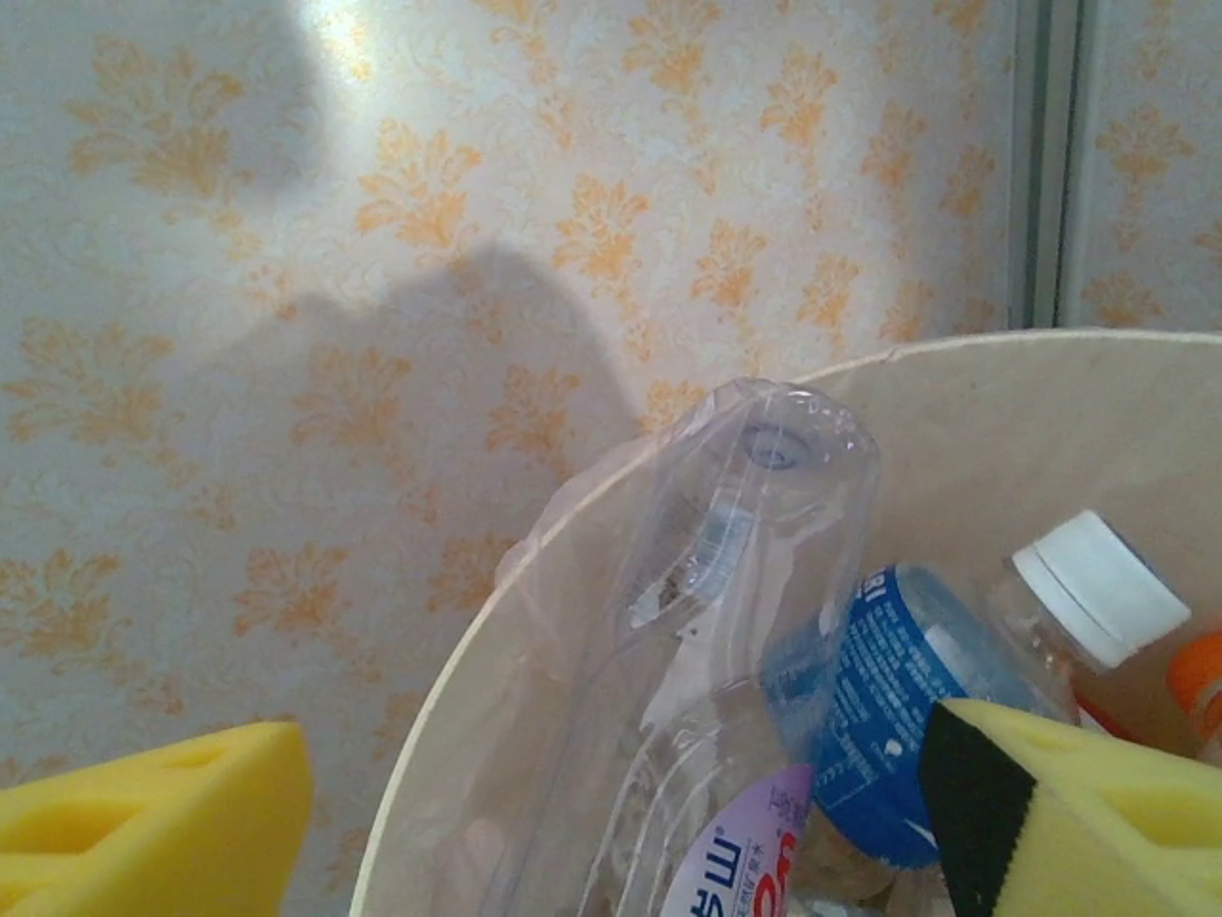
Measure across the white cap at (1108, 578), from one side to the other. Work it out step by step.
Real size ≈ 2.1 cm
Edges: (1060, 623), (1136, 554)
Size in the image = sqrt((1136 - 1060)^2 + (623 - 554)^2) = 103 px
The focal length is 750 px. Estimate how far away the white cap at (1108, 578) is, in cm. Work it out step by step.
Depth = focal length * real size / size in the image = 750 * 2.1 / 103 = 15.3 cm
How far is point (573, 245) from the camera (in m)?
0.360
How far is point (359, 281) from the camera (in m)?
0.309
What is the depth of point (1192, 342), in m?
0.178
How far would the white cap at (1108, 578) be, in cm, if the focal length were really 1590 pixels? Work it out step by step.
Depth = focal length * real size / size in the image = 1590 * 2.1 / 103 = 32.4 cm
